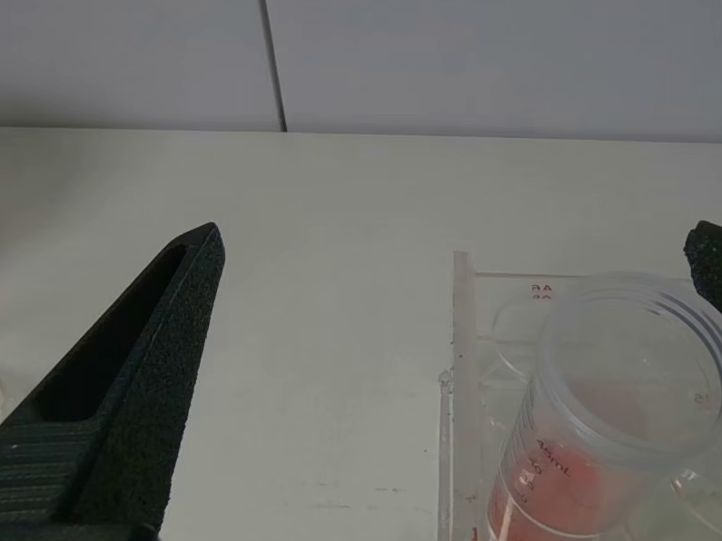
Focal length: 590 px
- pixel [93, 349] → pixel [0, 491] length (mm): 23
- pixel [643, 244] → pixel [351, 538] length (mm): 194
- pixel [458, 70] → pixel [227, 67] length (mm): 133
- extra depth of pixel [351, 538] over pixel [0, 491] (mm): 129
